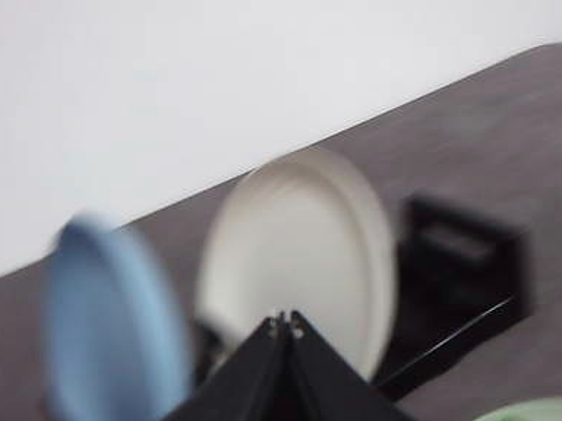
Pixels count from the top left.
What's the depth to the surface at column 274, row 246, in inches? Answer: ~19.7 in
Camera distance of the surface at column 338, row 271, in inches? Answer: ~17.5 in
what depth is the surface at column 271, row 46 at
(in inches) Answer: ~33.4 in
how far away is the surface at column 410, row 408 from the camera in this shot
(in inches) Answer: ~18.4 in
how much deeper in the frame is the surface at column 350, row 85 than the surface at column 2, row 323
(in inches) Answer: ~10.5 in
